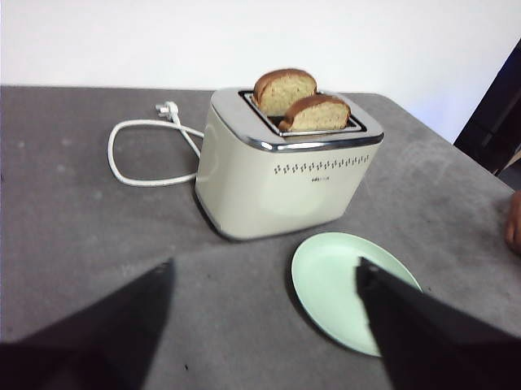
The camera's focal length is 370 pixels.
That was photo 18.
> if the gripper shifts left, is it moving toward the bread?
nope
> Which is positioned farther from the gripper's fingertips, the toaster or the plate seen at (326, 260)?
plate
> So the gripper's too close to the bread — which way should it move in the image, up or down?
down
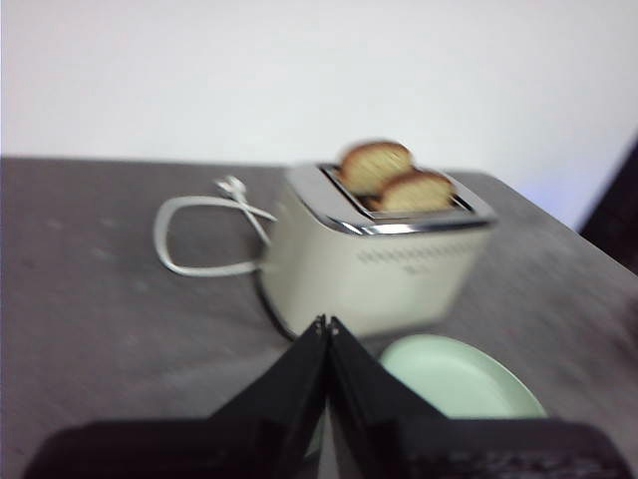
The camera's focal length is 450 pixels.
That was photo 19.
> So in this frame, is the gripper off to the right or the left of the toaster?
left
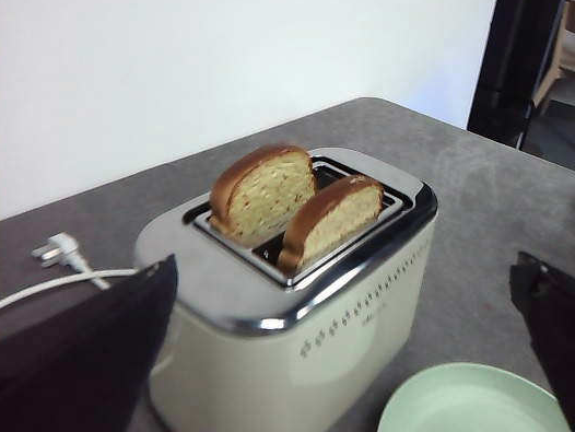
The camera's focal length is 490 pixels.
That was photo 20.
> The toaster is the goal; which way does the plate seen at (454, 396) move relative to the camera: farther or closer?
closer
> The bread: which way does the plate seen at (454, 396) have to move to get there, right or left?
left
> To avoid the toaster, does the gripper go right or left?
right
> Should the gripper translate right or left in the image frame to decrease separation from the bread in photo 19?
right
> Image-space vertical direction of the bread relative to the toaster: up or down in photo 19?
up
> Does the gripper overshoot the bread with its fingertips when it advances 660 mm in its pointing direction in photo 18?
yep
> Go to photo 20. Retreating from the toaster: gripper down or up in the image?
up
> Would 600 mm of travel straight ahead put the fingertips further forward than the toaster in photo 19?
yep
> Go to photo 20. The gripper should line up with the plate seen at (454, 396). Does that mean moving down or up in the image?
down
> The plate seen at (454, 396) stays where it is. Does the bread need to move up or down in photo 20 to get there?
down
